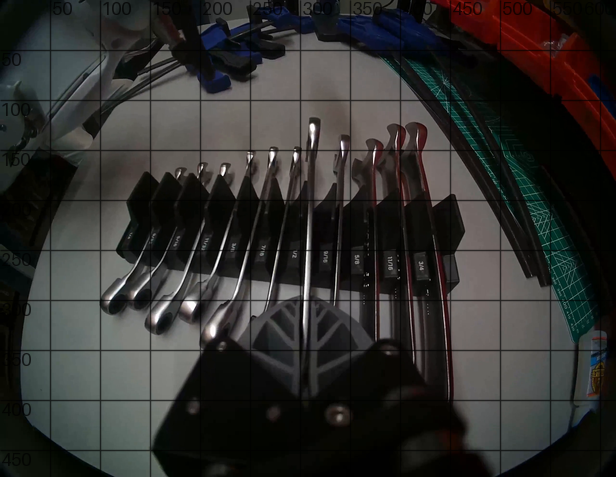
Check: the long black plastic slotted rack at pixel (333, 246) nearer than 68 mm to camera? No.
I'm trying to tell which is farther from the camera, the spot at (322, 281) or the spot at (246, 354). The spot at (322, 281).
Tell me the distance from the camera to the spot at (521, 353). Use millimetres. Approx. 121 mm.
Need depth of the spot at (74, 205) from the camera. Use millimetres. Approx. 191 mm.
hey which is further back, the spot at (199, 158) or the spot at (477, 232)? The spot at (199, 158).
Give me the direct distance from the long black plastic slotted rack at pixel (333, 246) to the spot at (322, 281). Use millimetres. Approx. 23 mm.
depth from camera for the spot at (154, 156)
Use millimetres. Approx. 218 mm.
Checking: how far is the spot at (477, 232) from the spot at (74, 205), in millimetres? Approx. 359 mm.
